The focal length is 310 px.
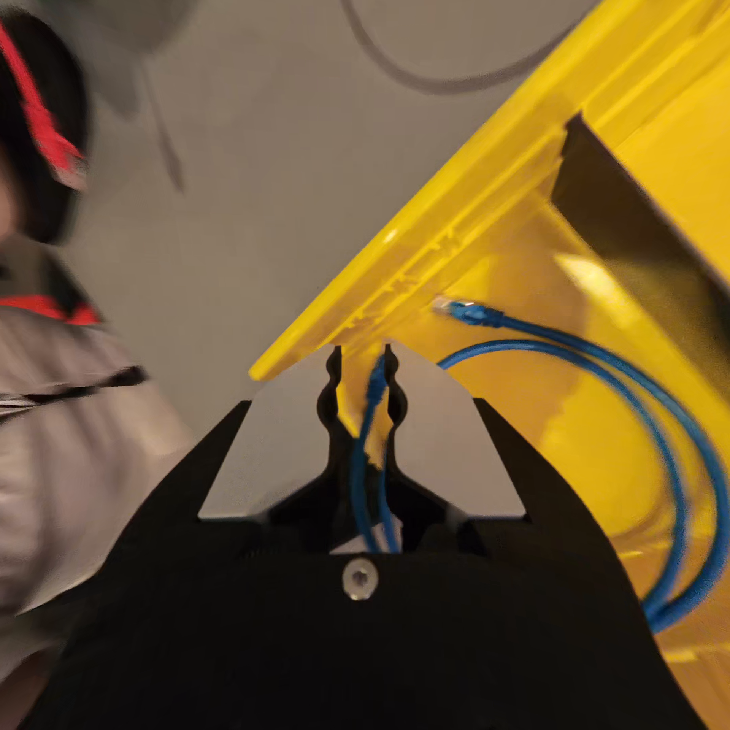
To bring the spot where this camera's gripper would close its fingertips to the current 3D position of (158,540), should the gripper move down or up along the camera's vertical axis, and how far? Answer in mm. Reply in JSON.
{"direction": "down", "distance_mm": 41}

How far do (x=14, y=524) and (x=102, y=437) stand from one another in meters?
0.101

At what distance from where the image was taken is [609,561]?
5.6 cm

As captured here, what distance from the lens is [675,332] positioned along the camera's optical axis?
5.29 inches

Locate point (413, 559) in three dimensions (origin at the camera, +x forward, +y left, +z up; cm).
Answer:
(5.3, -0.8, -3.3)

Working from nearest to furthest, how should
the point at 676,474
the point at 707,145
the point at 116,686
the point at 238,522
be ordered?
1. the point at 116,686
2. the point at 238,522
3. the point at 707,145
4. the point at 676,474

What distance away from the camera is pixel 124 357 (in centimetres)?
42.7

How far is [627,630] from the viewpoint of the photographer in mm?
48

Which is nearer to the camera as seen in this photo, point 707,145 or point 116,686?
point 116,686

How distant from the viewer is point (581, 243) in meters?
0.152

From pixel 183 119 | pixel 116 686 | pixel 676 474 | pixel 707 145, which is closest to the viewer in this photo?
pixel 116 686

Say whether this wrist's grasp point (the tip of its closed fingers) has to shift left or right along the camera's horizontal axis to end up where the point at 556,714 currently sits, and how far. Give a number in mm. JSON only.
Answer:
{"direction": "right", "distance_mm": 25}

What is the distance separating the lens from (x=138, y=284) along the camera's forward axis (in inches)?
11.70

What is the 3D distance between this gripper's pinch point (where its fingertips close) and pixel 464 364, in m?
0.076

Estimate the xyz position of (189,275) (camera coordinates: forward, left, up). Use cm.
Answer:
(26.8, 15.4, 7.8)

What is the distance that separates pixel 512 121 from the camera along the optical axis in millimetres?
75

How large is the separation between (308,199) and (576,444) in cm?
22.6

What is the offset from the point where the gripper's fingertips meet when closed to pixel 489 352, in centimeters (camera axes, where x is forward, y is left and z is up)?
(3.5, -7.5, 0.1)

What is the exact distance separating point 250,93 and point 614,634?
30.1 cm

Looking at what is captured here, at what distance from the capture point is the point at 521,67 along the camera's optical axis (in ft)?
0.493

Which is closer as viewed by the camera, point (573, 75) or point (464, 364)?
point (573, 75)

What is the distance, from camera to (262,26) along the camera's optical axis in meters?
0.195

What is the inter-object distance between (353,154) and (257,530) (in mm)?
209

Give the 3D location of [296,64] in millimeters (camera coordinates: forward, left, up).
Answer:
(192, 43, 188)

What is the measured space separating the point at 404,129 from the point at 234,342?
199 mm

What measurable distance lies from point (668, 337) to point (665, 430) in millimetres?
48

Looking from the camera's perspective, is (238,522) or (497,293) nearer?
(238,522)
